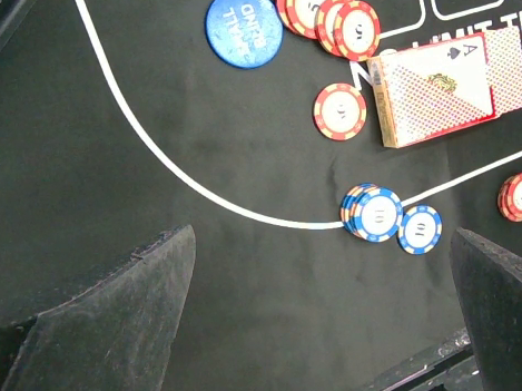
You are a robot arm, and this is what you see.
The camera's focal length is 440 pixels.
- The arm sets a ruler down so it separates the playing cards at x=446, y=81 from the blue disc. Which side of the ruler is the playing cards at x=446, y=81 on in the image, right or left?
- right
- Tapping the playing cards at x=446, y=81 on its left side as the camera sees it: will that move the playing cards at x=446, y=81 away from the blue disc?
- yes
